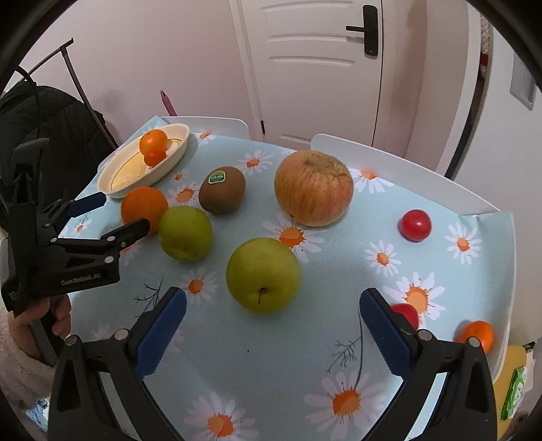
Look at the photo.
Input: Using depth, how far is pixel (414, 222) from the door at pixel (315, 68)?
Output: They're about 106.6 cm apart.
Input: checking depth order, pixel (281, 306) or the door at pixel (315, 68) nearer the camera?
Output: Should be pixel (281, 306).
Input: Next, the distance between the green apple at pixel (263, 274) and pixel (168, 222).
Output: It comes to 9.7 cm.
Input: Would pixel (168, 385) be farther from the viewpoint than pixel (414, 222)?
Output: no
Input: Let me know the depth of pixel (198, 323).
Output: Maybe 15.6 cm.
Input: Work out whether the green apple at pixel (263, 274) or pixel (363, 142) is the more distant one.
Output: Pixel (363, 142) is the farther one.
